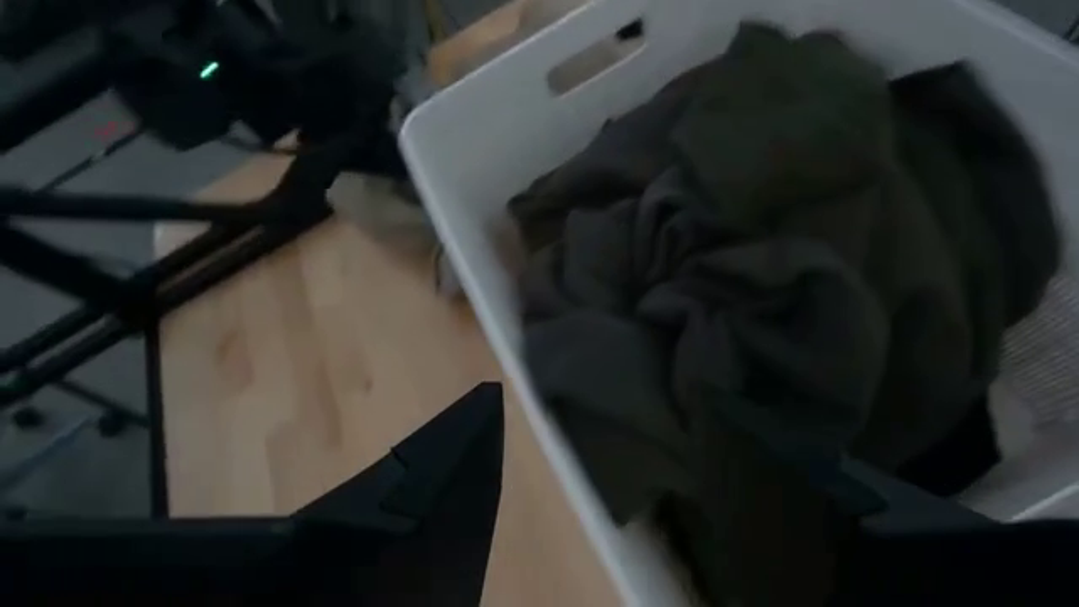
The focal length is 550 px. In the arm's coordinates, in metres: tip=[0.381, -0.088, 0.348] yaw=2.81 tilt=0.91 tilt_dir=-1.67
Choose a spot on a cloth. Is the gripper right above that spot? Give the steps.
Cloth: at (766, 285)
Going straight down, the gripper lands at: (681, 533)
Error right in the picture ≈ 0.057 m
Error up in the picture ≈ 0.099 m
Picture right, in the arm's axes = (cos(yaw), sin(yaw)) = (cos(2.81), sin(2.81)) = (-0.946, 0.326)
Picture up, in the arm's axes = (-sin(yaw), cos(yaw)) = (-0.326, -0.946)
Move = error right · picture right + error up · picture up = 0.057 · (-0.946, 0.326) + 0.099 · (-0.326, -0.946) = (-0.086, -0.075) m
New position = tip + move = (0.381, -0.088) + (-0.086, -0.075) = (0.295, -0.163) m
Distance to move = √((-0.086)² + (-0.075)²) = 0.114 m
Lined up (within 0.02 m)? 0.114 ≥ 0.02, so no
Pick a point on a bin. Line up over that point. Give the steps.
Bin: at (496, 128)
Going straight down, the gripper lands at: (681, 533)
Error right in the picture ≈ -0.091 m
Error up in the picture ≈ 0.262 m
Picture right, in the arm's axes = (cos(yaw), sin(yaw)) = (cos(2.81), sin(2.81)) = (-0.946, 0.326)
Picture up, in the arm's axes = (-sin(yaw), cos(yaw)) = (-0.326, -0.946)
Move = error right · picture right + error up · picture up = -0.091 · (-0.946, 0.326) + 0.262 · (-0.326, -0.946) = (0.001, -0.278) m
New position = tip + move = (0.381, -0.088) + (0.001, -0.278) = (0.382, -0.366) m
Distance to move = √(0.001² + (-0.278)²) = 0.278 m
Lined up before moving (within 0.02 m)? 0.278 ≥ 0.02, so no
